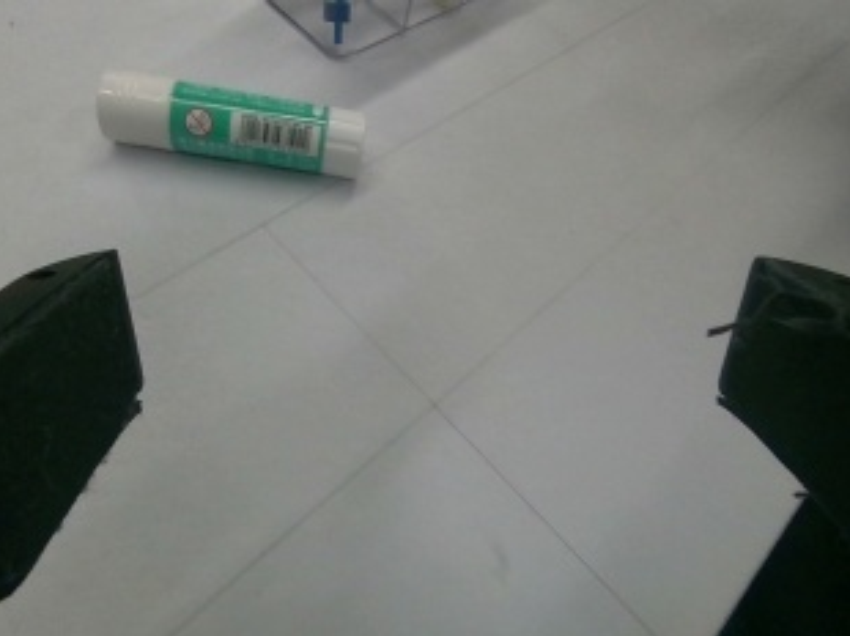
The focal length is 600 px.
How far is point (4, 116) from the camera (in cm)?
22.7
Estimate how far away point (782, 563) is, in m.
0.193
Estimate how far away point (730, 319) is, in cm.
23.8
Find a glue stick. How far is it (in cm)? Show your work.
Location: (160, 113)
Edge pixels: (96, 102), (361, 145)
Apparent span = sqrt((361 - 96)^2 + (145 - 102)^2) = 268 px
Actual span ≈ 9.6 cm
Depth = focal length * actual span / apparent span = 600 * 9.6 / 268 = 21.5 cm
